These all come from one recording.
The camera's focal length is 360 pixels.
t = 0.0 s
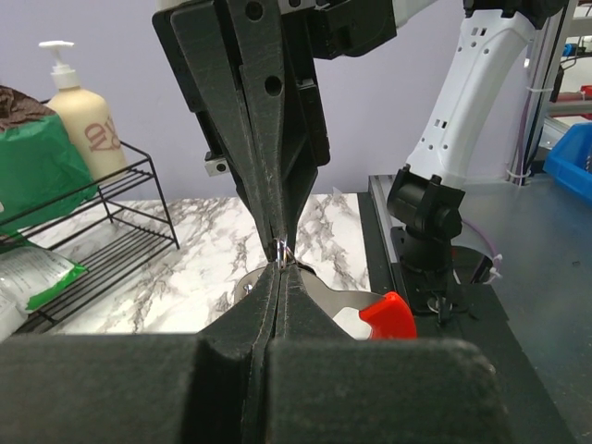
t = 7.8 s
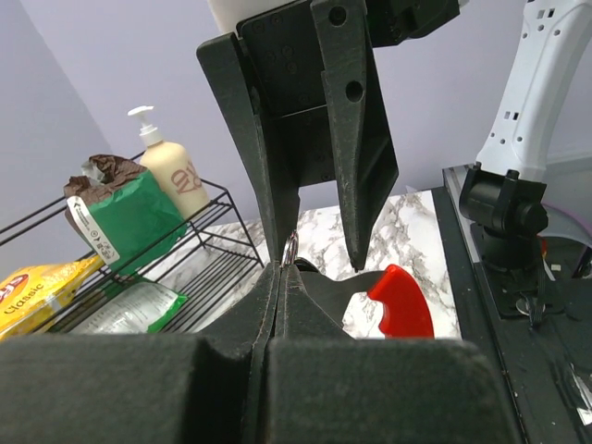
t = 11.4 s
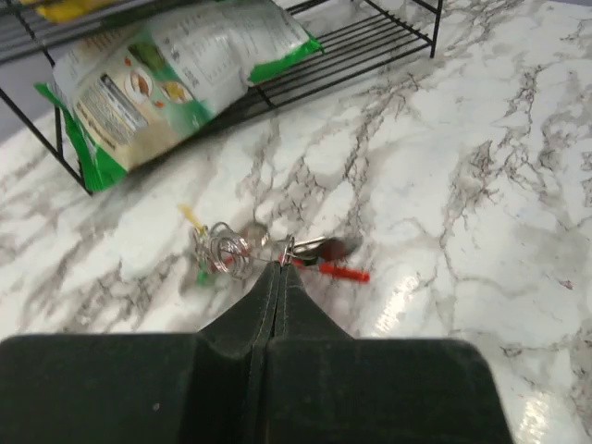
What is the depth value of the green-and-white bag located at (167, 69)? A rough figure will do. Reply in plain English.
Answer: Around 331 mm.
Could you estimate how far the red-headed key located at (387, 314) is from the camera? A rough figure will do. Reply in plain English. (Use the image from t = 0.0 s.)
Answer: It's about 158 mm away.
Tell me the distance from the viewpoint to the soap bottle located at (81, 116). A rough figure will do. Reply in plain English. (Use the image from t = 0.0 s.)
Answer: It's roughly 479 mm from the lens.
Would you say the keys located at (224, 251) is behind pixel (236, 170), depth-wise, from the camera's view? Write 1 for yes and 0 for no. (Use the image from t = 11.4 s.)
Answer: 0
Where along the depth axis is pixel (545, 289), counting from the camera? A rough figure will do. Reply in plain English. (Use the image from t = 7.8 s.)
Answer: The depth is 445 mm.
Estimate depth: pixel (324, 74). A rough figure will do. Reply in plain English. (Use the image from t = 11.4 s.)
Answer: 441 mm or so.
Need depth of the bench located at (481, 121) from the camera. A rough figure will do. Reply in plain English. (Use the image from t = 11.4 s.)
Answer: Around 365 mm.
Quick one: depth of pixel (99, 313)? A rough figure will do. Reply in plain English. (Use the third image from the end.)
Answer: I'd say 505 mm.
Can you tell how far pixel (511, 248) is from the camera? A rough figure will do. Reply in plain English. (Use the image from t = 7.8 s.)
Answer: About 462 mm.
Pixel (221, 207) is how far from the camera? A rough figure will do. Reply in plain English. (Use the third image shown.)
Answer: It's roughly 342 mm from the lens.
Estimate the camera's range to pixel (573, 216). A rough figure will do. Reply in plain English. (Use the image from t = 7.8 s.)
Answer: The camera is 542 mm from pixel (573, 216).
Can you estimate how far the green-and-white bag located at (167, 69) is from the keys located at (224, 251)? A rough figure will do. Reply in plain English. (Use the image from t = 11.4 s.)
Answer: About 177 mm apart.
